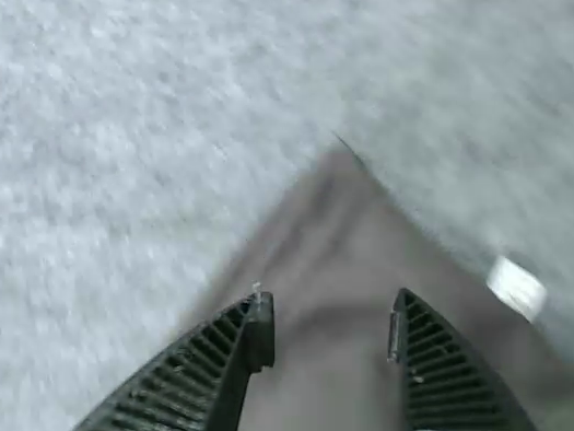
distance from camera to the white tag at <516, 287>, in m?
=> The white tag at <516, 287> appears at a camera distance of 0.169 metres.
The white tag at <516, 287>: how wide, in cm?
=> Width-wise, the white tag at <516, 287> comes in at 1.3 centimetres.
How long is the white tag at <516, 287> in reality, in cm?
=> The estimated length of the white tag at <516, 287> is 2.3 centimetres.
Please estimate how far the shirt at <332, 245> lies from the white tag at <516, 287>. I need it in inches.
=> Straight-line distance, the shirt at <332, 245> to the white tag at <516, 287>: 2.5 inches.
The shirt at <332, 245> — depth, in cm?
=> The shirt at <332, 245> appears at a camera distance of 16.9 centimetres.
